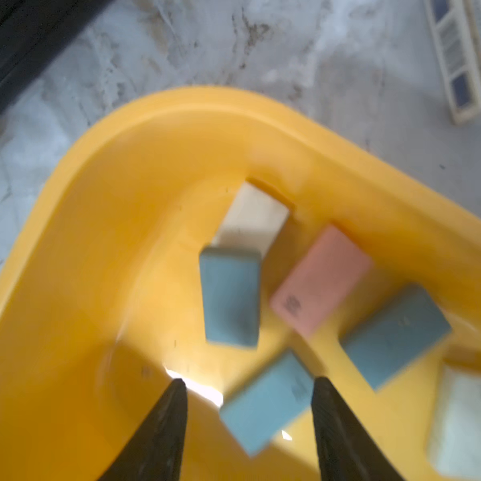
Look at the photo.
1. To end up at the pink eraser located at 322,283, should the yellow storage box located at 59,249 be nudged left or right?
Right
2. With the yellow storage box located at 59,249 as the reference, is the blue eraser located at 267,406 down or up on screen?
Down
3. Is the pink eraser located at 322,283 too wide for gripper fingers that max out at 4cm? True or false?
False
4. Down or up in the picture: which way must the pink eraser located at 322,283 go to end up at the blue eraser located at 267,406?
Down
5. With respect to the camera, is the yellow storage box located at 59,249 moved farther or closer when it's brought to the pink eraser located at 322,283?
Farther
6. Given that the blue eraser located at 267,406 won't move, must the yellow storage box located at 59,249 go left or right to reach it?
Right
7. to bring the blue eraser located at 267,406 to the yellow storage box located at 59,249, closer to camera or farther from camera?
Closer
